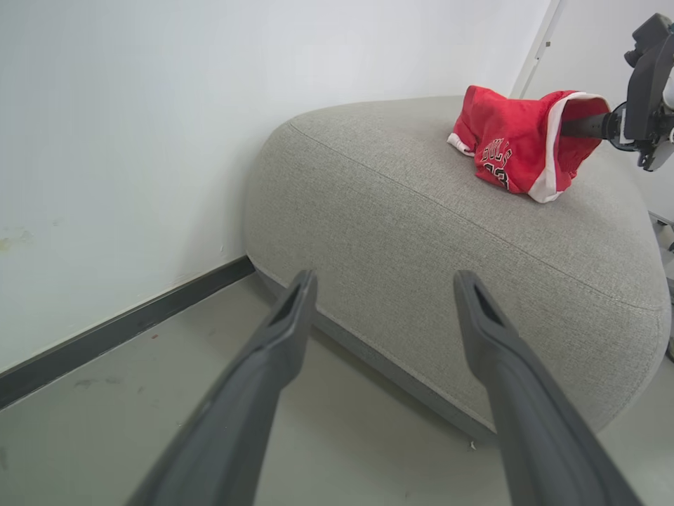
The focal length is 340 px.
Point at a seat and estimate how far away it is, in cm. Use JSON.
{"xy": [427, 211], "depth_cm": 37.6}
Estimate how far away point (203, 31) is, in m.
0.356
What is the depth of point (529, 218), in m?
0.374
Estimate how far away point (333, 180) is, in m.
0.406
